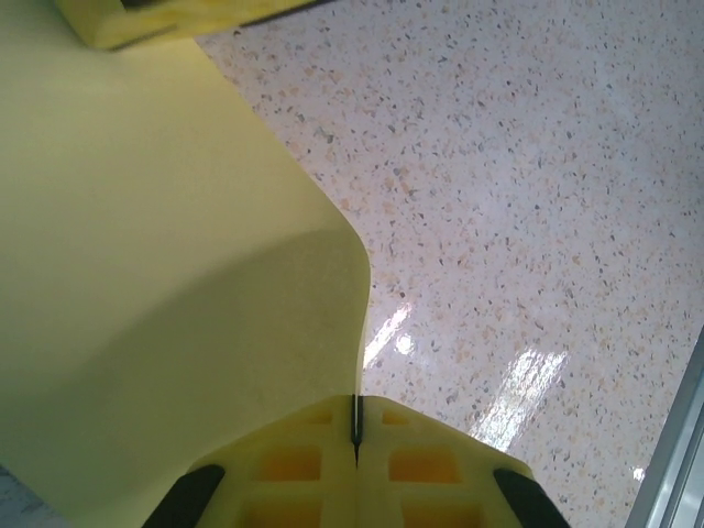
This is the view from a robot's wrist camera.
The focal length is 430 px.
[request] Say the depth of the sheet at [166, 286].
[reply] I'd estimate 4.6 inches.
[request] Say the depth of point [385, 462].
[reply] I'd estimate 2.5 inches.
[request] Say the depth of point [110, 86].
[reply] I'd estimate 4.4 inches.
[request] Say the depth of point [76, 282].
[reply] I'd estimate 4.1 inches.
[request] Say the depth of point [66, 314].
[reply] I'd estimate 4.1 inches.
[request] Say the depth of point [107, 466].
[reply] I'd estimate 4.2 inches.
